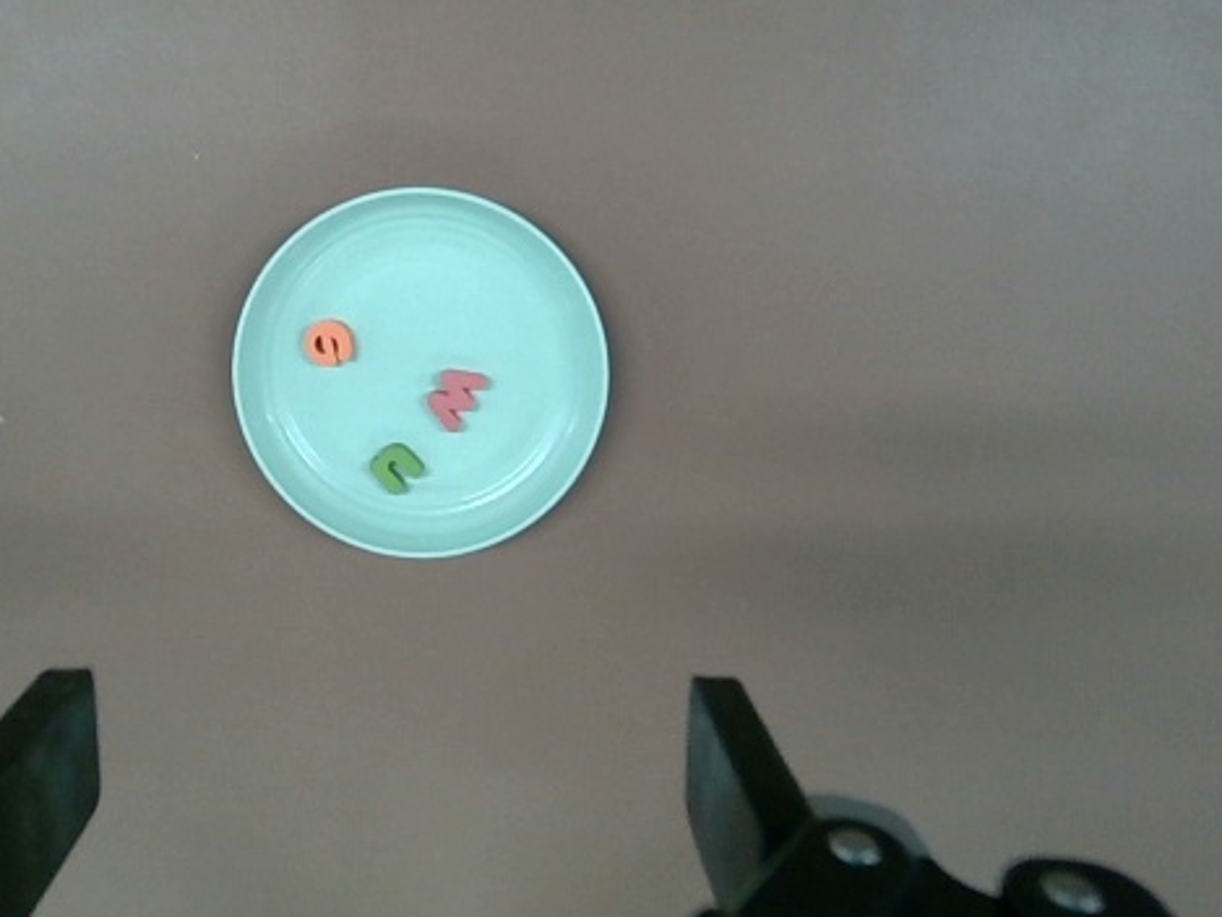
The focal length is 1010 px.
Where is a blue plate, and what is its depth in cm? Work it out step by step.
Pixel: (446, 282)
Opposite edges: (287, 240), (551, 504)
Apparent span = sqrt((551 - 287)^2 + (504 - 240)^2) = 373 px
True span: about 19.8 cm
Depth = focal length * true span / apparent span = 1010 * 19.8 / 373 = 53.6 cm
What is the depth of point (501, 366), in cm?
54.9
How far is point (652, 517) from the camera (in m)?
0.563
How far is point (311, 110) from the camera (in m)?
0.537
